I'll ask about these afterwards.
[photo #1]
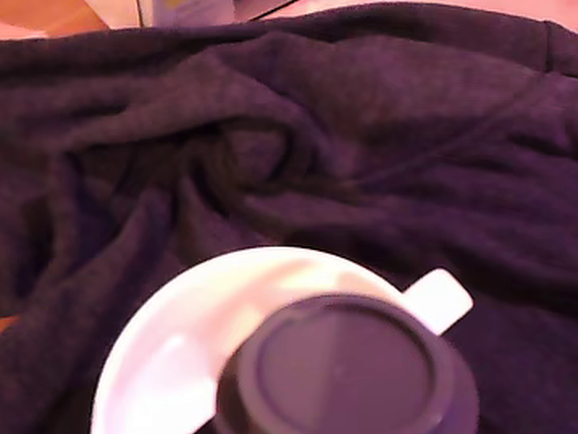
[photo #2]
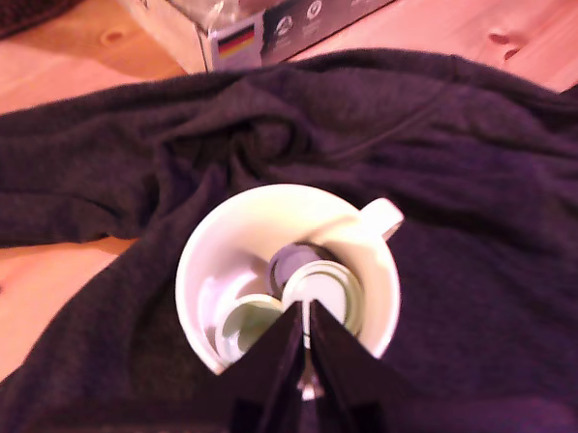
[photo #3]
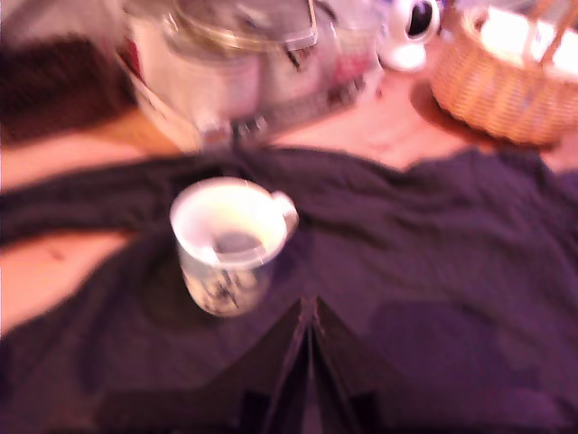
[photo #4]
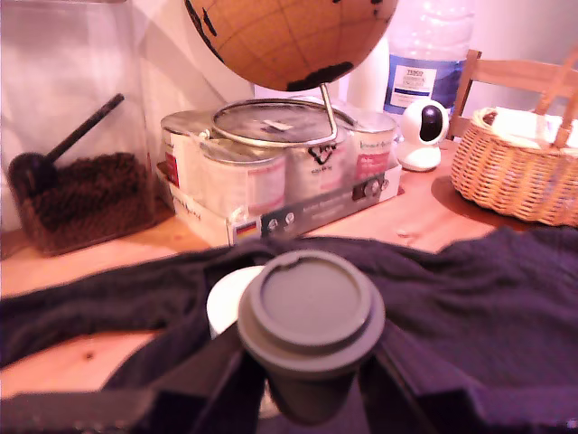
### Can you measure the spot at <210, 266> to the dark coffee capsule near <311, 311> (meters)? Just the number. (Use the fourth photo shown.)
0.319

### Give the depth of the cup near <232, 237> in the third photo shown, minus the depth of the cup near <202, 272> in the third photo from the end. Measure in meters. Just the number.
0.171

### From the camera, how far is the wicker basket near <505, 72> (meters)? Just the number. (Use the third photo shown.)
0.519

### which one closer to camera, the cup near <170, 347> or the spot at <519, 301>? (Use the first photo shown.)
cup near <170, 347>

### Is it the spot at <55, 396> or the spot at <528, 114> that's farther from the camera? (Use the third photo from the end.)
spot at <528, 114>

